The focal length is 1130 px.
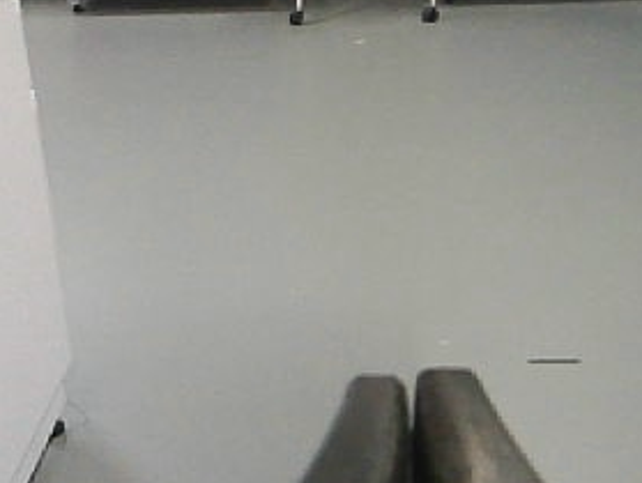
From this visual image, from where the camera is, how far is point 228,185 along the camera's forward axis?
9.079ft

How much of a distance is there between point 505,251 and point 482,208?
225mm

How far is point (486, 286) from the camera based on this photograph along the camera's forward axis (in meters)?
2.21

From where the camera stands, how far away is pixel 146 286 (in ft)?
7.57

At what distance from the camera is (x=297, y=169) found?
2836 mm

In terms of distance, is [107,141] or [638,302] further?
[107,141]

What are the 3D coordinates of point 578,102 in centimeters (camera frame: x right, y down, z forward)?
(73.9, -39.8, 316.8)

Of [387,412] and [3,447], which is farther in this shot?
[3,447]

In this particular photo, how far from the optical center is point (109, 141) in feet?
10.14

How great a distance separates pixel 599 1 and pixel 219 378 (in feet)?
9.13

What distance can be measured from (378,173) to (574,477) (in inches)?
48.99

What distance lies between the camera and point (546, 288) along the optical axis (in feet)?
7.18

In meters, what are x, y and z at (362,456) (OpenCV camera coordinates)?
(0.004, 0.018, 0.097)

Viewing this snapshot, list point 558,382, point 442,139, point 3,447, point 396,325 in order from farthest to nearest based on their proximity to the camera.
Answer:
point 442,139 > point 396,325 > point 558,382 > point 3,447

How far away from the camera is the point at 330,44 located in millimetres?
3822

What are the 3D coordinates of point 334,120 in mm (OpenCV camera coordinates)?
(40, -338, 3143)

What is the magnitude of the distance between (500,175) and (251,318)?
847 millimetres

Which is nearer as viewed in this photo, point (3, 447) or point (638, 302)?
point (3, 447)

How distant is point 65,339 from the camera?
186.5cm

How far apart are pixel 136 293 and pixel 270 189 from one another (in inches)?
21.50

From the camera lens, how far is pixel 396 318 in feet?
6.96

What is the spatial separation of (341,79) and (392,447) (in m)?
3.44

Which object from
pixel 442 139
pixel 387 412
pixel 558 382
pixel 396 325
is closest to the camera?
pixel 387 412
